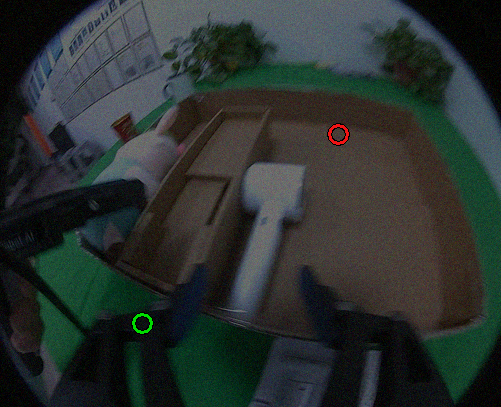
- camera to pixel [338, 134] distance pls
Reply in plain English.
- Approximately 29.6 cm.
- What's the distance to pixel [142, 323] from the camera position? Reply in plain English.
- The depth is 6.4 cm.
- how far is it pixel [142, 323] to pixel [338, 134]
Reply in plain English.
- Estimated: 36.3 cm.
